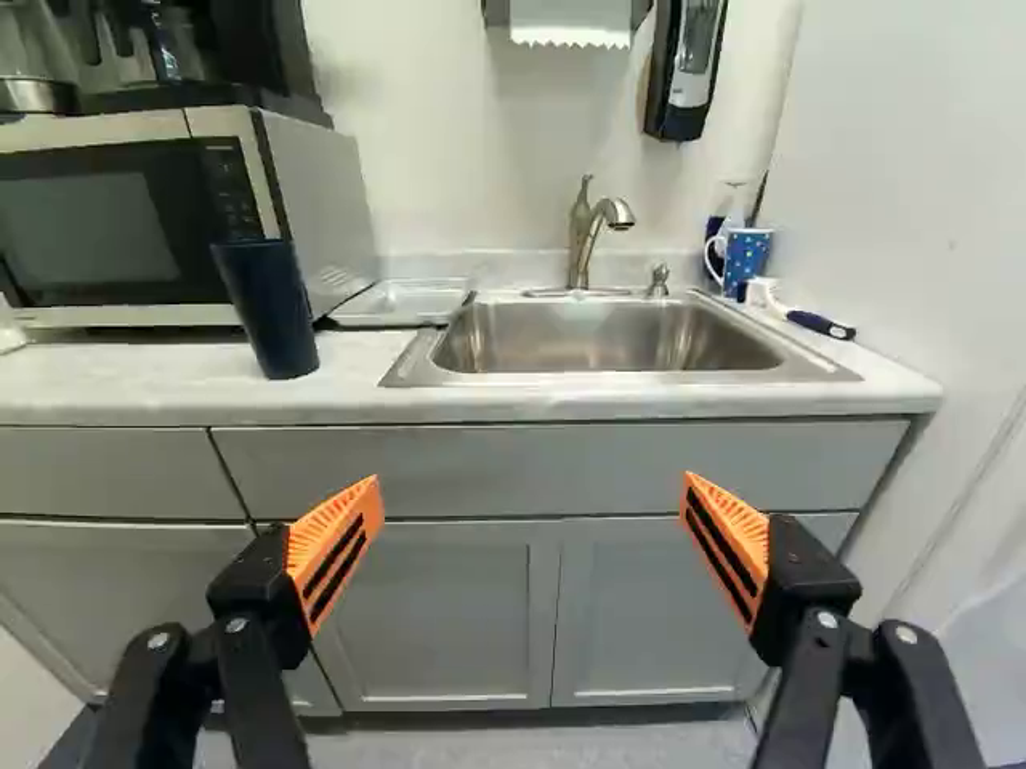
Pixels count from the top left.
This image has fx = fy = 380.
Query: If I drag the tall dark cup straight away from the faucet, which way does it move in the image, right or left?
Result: left
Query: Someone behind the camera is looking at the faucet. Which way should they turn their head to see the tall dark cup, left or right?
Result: left
